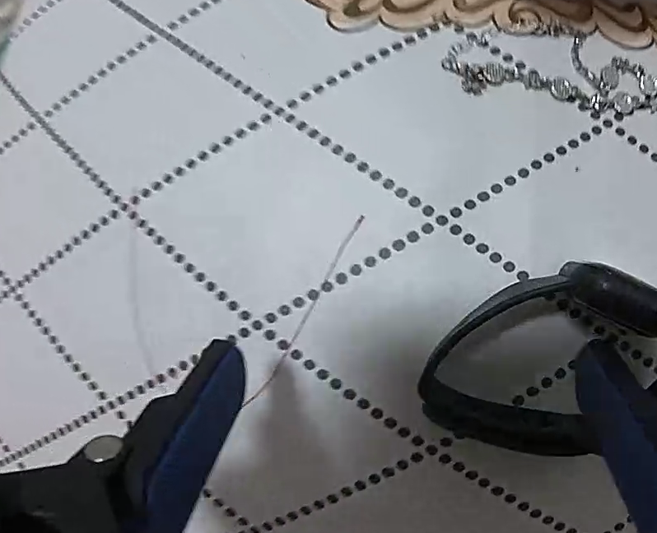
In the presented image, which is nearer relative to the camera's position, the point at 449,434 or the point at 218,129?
the point at 449,434

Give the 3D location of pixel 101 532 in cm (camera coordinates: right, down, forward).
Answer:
(-3.6, 4.1, 6.4)

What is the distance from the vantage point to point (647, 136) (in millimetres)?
134

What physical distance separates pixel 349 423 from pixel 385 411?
11mm

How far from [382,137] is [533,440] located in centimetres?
10.0

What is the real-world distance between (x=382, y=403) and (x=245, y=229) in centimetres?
6.6

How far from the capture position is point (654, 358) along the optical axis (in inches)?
5.04

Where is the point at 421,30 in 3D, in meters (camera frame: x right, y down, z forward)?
(0.029, -0.078, 0.152)

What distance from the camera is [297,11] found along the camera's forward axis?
0.16m

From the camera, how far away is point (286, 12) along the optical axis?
0.16m

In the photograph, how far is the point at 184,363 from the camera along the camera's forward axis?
155 mm

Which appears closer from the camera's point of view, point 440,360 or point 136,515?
point 136,515

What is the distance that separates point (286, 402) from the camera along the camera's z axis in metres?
0.15

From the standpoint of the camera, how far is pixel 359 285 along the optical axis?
0.15 meters

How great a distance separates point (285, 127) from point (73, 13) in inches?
4.79

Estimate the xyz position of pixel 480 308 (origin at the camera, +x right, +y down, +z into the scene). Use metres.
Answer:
(0.042, 0.012, 0.136)

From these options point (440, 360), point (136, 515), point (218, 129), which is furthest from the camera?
point (218, 129)

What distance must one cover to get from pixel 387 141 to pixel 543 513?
0.410 feet

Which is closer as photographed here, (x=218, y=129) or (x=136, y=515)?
(x=136, y=515)

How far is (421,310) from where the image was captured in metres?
0.14

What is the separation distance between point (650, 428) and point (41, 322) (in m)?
0.19

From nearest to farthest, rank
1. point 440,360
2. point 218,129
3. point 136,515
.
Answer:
point 136,515 → point 440,360 → point 218,129

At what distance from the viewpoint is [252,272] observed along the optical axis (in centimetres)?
15.3
